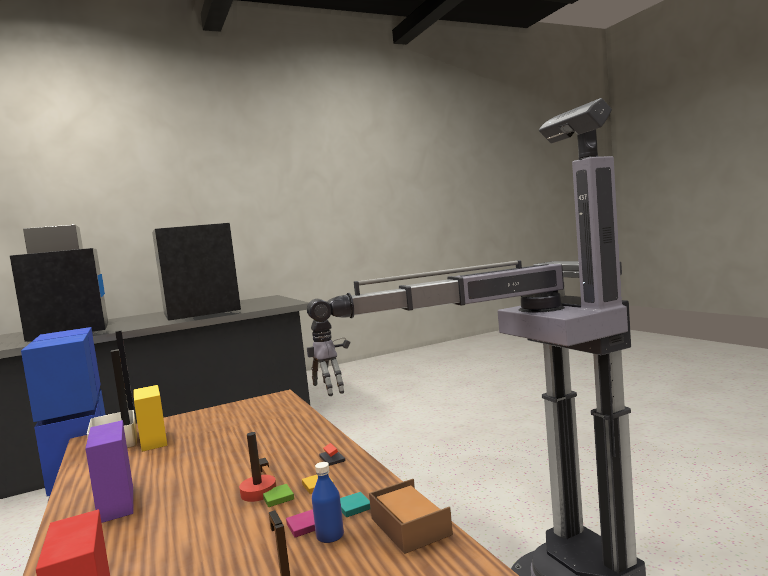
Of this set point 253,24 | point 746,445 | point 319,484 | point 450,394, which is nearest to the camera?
point 319,484

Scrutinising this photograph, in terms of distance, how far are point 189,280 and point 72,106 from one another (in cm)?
233.7

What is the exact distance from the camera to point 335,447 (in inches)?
67.21

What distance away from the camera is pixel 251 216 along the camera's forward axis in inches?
223.54

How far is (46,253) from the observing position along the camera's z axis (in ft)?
11.987

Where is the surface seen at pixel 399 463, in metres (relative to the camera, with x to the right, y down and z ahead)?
(0.099, 1.125, 3.364)

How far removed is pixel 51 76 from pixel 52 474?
416.0cm

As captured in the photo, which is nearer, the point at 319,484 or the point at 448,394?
the point at 319,484

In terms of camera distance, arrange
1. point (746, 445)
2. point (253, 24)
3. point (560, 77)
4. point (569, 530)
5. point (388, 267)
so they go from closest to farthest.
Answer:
point (569, 530) → point (746, 445) → point (253, 24) → point (388, 267) → point (560, 77)

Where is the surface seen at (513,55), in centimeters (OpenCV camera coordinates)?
(174.9, -314.0, 708.6)

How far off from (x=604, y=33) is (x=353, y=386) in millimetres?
6482

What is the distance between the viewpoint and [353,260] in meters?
6.218

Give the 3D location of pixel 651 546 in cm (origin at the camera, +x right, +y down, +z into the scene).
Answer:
(116.5, 112.6, 228.5)

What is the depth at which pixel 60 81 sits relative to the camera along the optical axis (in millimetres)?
4864

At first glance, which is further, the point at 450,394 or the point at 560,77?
the point at 560,77

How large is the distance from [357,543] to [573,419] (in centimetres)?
122.1

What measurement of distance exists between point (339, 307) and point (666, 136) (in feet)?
23.397

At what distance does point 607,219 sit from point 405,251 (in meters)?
4.801

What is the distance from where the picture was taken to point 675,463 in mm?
2996

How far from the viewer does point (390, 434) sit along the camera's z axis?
3.865 metres

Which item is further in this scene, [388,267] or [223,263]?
[388,267]

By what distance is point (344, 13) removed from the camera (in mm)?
6024

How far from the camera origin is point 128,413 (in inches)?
86.57
